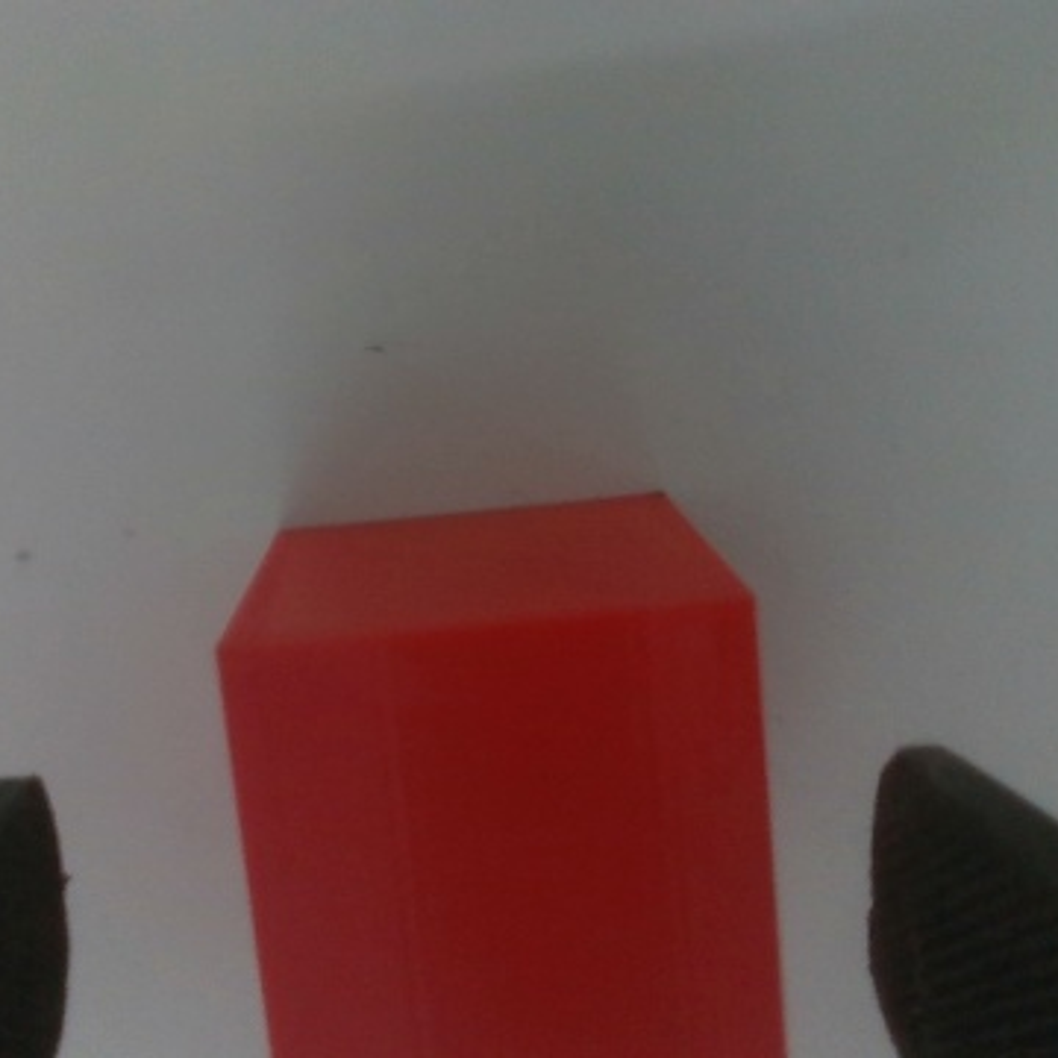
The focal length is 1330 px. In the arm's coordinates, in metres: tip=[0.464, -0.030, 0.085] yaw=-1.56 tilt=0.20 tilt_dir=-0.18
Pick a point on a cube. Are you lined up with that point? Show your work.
Cube: at (501, 771)
Where the gripper would land: (469, 816)
Error right in the picture ~ 0.003 m
Error up in the picture ~ 0.004 m
Picture right, in the arm's axes = (cos(yaw), sin(yaw)) = (cos(-1.56), sin(-1.56)) = (0.011, -1.000)
Picture up, in the arm's axes = (-sin(yaw), cos(yaw)) = (1.000, 0.011)
Move = error right * picture right + error up * picture up = 0.003 * (0.011, -1.000) + 0.004 * (1.000, 0.011) = (0.004, -0.003) m
New position = tip + move = (0.464, -0.030) + (0.004, -0.003) = (0.468, -0.033) m
Distance to move = sqrt(0.004**2 + (-0.003)**2) = 0.005 m
Lined up (within 0.02 m)? 0.005 < 0.02, so yes
